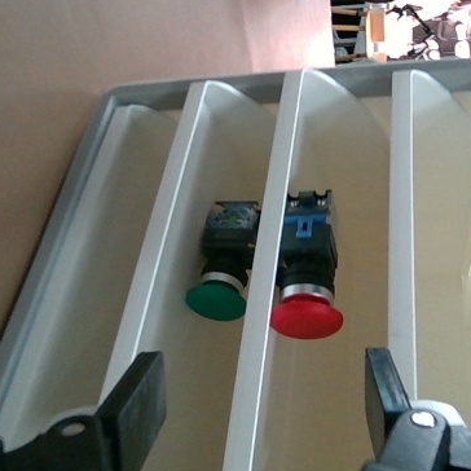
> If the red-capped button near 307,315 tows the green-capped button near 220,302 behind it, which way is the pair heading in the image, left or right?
Right.
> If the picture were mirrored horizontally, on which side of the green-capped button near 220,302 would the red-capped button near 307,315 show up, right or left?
Left.
